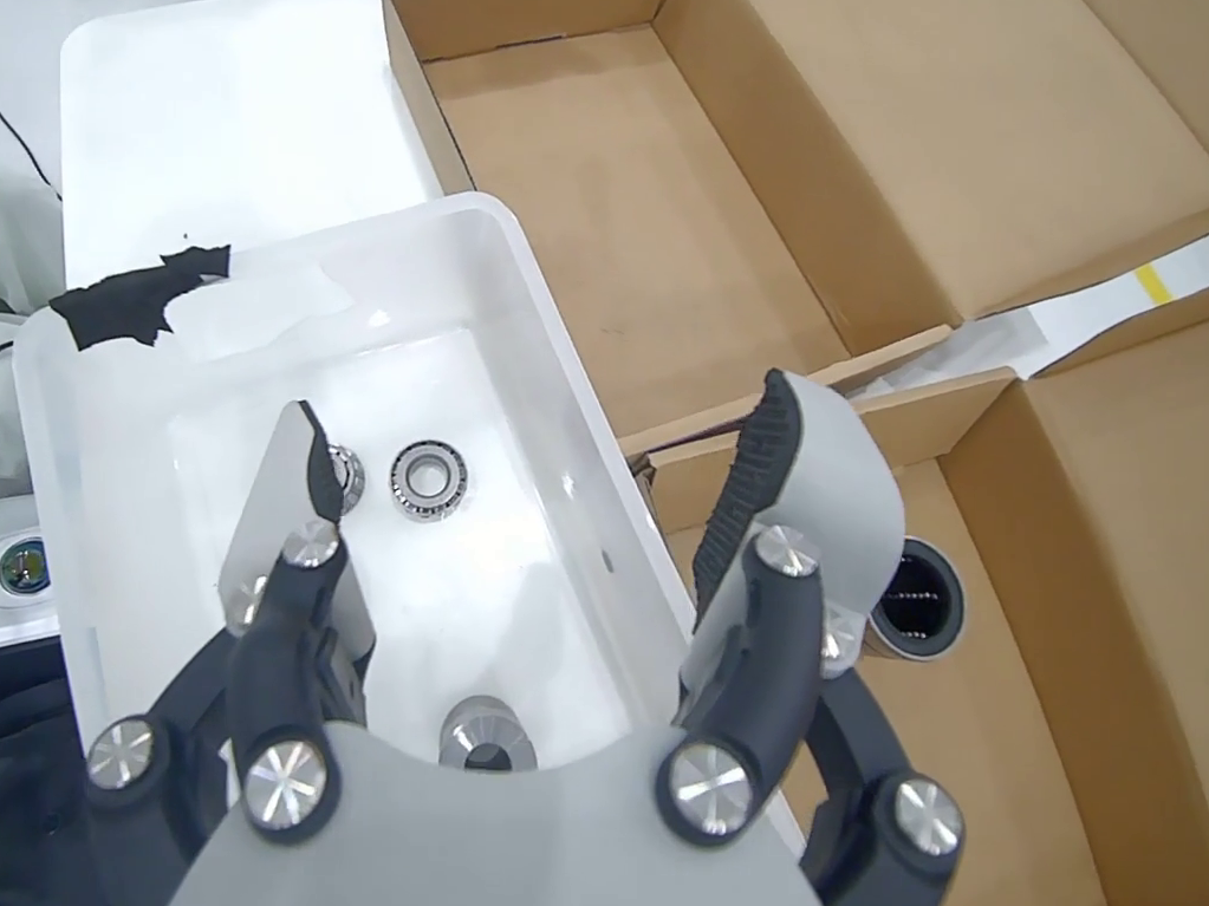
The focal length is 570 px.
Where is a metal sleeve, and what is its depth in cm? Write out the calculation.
Pixel: (489, 730)
Edge pixels: (440, 734), (526, 734)
Size in pixels = 526 − 440 = 86 px
True size ≈ 3.4 cm
Depth = focal length × true size ÷ size in pixels = 570 × 3.4 ÷ 86 = 22.5 cm
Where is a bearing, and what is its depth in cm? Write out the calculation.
Pixel: (427, 481)
Edge pixels: (429, 441), (429, 521)
Size in pixels = 521 − 441 = 80 px
True size ≈ 3.9 cm
Depth = focal length × true size ÷ size in pixels = 570 × 3.9 ÷ 80 = 27.8 cm
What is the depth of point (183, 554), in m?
0.267
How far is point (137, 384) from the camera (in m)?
0.262
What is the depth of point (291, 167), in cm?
34.8
